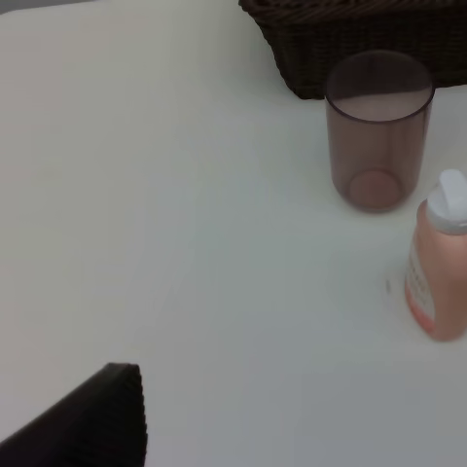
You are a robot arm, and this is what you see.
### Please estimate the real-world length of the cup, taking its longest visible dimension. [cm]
9.0

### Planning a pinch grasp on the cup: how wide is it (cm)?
5.3

